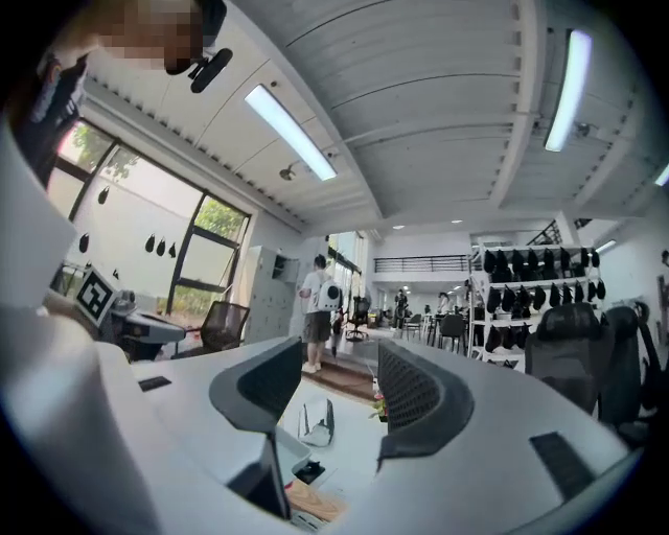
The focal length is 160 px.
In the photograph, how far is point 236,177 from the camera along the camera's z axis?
7.206 ft

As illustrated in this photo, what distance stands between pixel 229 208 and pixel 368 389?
3672 mm

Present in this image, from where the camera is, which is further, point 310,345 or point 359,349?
point 359,349

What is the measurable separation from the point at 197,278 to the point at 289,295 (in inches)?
63.74

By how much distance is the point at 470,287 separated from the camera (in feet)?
5.96

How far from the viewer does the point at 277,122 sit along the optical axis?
1055 millimetres

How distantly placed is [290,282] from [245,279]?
771 mm

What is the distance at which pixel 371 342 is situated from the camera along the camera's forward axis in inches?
138.94

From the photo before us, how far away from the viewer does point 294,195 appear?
2676 millimetres

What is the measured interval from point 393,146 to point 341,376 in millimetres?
3001

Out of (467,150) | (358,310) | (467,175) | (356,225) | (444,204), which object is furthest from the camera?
(358,310)

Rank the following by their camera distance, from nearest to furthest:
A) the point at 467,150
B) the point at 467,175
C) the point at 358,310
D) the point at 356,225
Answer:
the point at 467,150 → the point at 467,175 → the point at 356,225 → the point at 358,310

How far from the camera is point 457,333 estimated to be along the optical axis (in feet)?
7.53

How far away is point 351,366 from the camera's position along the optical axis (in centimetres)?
217.4

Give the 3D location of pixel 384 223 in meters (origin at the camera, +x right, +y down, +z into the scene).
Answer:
(0.863, -0.728, 2.723)

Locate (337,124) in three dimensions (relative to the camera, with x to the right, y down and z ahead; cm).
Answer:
(1.4, -145.0, 134.6)

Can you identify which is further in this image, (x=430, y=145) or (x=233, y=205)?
(x=233, y=205)

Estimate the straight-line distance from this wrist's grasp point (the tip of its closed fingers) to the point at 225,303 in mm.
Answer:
1930

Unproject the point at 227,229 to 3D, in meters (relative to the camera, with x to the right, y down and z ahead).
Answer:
(-2.030, -0.646, 2.610)

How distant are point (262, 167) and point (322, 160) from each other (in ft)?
3.75

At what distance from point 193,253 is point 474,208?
14.991 ft

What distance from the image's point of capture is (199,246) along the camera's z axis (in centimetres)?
216.2

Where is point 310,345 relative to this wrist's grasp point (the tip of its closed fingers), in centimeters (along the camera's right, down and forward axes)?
(-34.7, 111.5, 200.7)

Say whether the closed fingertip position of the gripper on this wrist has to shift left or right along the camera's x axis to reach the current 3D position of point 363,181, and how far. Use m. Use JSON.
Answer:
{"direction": "right", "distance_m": 0.363}

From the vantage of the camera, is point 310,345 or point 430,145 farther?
point 310,345

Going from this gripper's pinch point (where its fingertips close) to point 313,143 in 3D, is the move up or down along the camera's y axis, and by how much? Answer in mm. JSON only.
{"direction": "up", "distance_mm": 1191}

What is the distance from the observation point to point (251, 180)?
2303 mm
